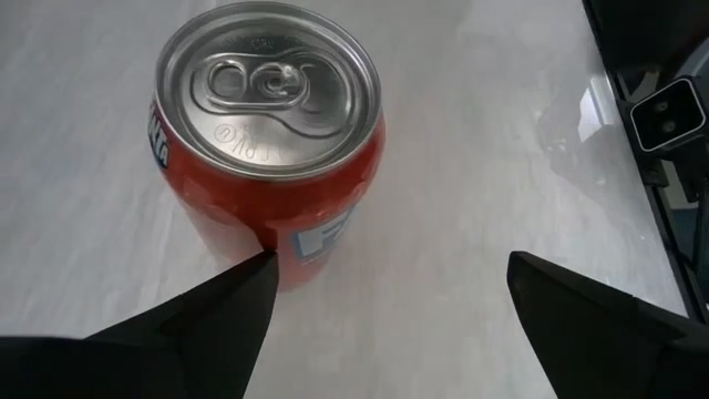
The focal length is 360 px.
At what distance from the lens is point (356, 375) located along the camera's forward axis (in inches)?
7.08

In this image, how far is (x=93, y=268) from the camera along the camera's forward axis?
0.564 feet

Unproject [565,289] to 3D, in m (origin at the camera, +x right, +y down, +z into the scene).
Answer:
(0.047, 0.020, 0.080)

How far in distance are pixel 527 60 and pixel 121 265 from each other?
0.328 m

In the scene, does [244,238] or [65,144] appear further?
[65,144]

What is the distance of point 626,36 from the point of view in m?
0.315

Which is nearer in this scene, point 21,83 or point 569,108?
point 21,83

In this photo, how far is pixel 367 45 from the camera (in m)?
0.269

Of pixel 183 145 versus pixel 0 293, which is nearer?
pixel 183 145

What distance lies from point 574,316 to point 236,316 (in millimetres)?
74

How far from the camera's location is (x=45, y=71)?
206mm

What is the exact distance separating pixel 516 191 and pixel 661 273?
0.384ft

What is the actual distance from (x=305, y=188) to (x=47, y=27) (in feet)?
0.811

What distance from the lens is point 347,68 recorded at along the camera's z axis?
0.090 meters

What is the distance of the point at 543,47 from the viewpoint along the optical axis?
31.5 centimetres

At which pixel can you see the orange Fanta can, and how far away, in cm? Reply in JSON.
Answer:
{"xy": [269, 144], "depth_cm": 7.8}

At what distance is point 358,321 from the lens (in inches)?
7.49

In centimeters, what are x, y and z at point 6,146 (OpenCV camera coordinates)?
(-18.3, -2.9, 18.5)
